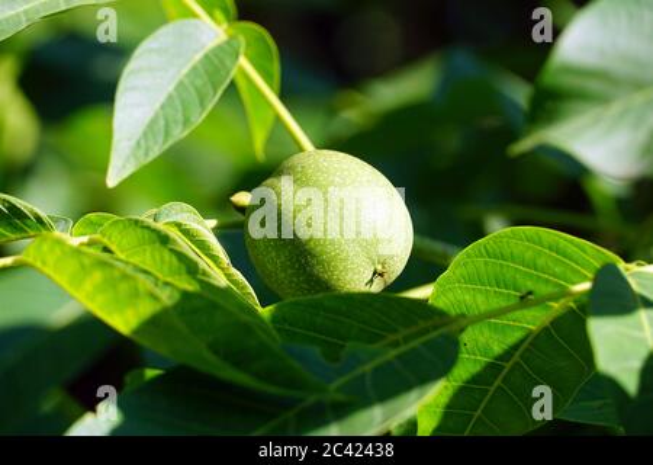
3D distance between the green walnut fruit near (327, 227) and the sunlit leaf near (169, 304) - 10 centimeters
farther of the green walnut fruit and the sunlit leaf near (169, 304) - the green walnut fruit
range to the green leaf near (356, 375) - 39 centimeters
